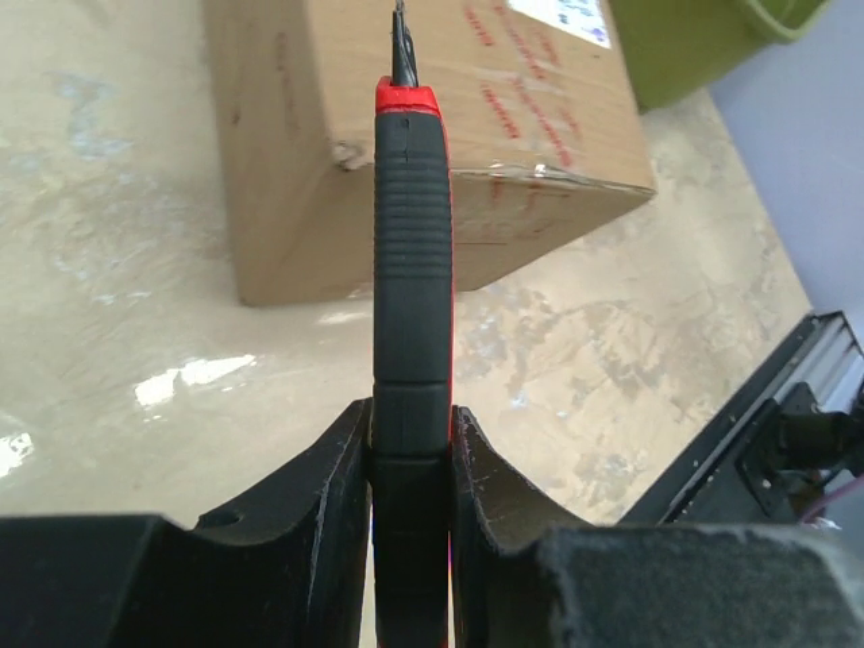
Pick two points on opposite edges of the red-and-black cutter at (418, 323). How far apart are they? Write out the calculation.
Physical span ≈ 1.7 cm
Opposite edges: (375, 323), (453, 324)
Span in the image = √((453 - 375)² + (324 - 323)²) = 78 px
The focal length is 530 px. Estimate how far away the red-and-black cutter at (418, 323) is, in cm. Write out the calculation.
Distance = focal length · physical span / span in the image = 530 · 1.7 / 78 = 11.6 cm
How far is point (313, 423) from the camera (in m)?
0.34
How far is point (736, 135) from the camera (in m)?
0.78
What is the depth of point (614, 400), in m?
0.49
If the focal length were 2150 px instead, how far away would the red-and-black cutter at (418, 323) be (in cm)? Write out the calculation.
Distance = focal length · physical span / span in the image = 2150 · 1.7 / 78 = 46.9 cm
